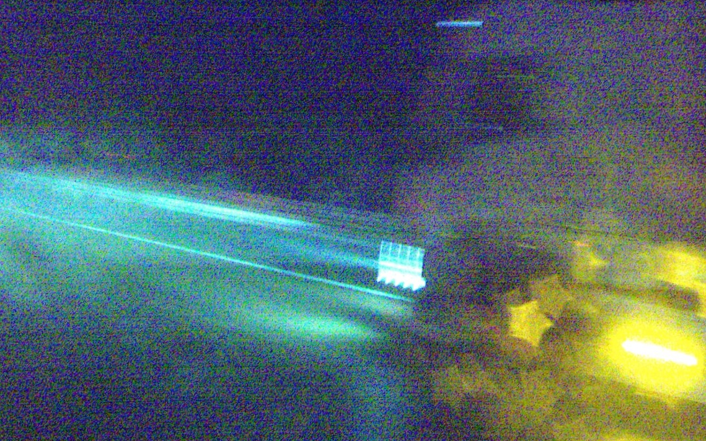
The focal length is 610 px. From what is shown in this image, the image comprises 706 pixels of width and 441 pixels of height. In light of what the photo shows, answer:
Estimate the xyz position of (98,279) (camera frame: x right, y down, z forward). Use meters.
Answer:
(-3.27, 0.73, 7.70)

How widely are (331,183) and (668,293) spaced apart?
21.9 metres

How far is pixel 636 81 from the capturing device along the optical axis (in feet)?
17.4

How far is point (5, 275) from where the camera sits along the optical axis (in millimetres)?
7058

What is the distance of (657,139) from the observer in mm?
5203

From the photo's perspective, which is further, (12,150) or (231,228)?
(12,150)

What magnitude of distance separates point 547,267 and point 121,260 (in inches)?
254

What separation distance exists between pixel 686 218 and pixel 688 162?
1.44ft

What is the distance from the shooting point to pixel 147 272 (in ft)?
28.3

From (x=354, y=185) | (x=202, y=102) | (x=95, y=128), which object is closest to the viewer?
(x=354, y=185)

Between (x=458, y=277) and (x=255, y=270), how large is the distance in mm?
5214

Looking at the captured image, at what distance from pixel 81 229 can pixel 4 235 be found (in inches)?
101

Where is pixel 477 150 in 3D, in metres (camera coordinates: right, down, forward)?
(1.16, -0.63, 5.83)

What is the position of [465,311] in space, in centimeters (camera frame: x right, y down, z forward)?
(105, 82, 588)

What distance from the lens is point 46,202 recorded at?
18.5 m

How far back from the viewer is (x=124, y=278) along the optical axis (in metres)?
7.89

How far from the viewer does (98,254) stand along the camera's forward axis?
9.66m

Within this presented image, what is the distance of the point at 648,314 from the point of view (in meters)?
5.77

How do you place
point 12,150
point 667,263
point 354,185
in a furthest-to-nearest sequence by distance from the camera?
point 12,150
point 354,185
point 667,263

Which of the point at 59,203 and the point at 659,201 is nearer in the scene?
the point at 659,201

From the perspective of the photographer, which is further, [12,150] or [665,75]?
[12,150]

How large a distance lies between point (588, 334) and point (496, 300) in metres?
0.81

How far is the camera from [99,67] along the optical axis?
143ft
